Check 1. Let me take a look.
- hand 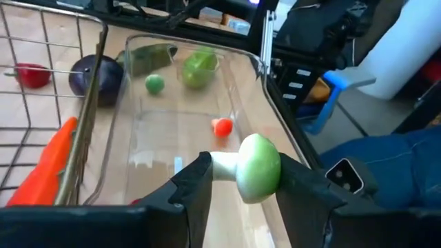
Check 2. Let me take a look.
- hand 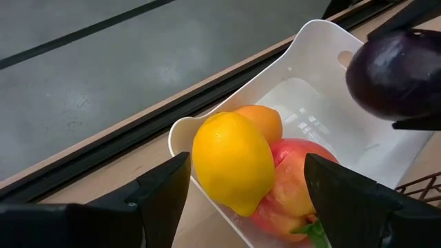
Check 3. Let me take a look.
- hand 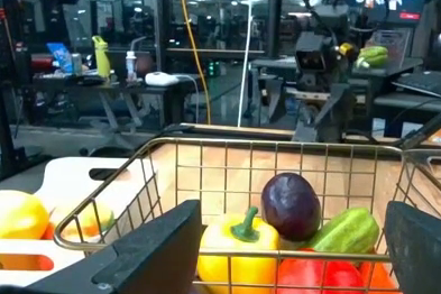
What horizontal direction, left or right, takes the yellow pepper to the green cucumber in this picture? Right.
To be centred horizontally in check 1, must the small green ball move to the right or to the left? Right.
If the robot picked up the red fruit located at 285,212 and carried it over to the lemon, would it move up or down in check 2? Up.
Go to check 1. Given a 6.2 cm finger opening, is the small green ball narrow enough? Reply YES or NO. YES.
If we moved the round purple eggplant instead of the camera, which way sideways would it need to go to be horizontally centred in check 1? Right.
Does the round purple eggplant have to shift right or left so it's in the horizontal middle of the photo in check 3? Left.
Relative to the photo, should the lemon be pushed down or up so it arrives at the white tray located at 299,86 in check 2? Up.
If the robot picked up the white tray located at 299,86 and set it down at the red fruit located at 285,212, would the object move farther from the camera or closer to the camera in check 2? Closer.
